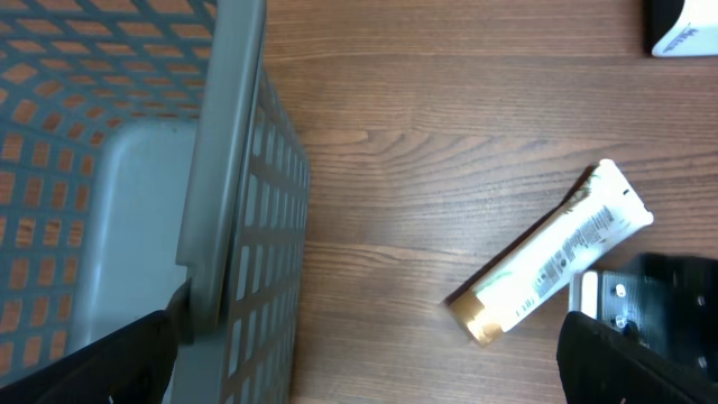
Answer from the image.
Looking through the camera, the tube at column 604, row 213 is about 31.1cm away.
Measured from the camera, the gold cap at column 472, row 314 is 31.7cm away.
